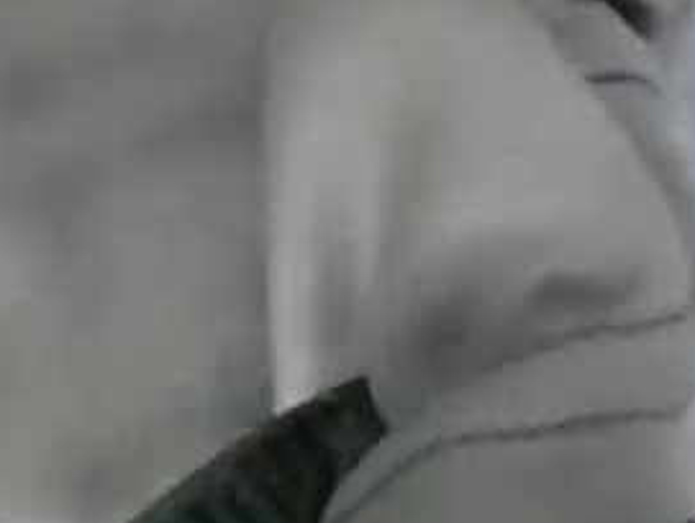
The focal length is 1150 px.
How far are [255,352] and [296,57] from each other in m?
0.044

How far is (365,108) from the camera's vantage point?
11.7 cm

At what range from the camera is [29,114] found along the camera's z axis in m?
0.147

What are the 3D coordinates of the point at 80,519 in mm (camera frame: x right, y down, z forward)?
(-36, 35, 165)

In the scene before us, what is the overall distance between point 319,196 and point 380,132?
0.037 ft

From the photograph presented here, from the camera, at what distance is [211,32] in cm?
14.1

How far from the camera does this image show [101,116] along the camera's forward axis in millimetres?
146

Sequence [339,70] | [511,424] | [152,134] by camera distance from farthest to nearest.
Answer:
1. [152,134]
2. [339,70]
3. [511,424]

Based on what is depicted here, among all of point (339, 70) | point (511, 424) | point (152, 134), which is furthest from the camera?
point (152, 134)

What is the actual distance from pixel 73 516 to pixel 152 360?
2.6 cm

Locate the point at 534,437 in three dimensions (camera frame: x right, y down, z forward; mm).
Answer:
(16, 15, 99)

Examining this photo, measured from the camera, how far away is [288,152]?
4.93 inches

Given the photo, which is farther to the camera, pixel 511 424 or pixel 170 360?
pixel 170 360

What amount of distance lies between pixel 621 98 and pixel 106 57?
0.062m

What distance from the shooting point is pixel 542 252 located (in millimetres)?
105

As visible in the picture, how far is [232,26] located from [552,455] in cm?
6.9

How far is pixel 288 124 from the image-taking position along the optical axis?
125mm

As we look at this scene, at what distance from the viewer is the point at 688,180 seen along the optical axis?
14.6 centimetres

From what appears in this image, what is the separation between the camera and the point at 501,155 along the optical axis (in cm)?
10.8

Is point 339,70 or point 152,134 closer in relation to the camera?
point 339,70

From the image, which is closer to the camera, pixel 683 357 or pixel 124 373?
pixel 683 357

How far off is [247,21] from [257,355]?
42mm

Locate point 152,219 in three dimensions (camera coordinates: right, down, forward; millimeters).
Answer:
(-24, -5, 150)
